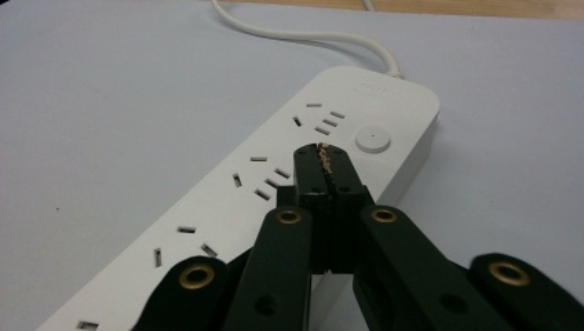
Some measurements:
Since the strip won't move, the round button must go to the left in the image to meet it.
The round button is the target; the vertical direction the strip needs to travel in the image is up.
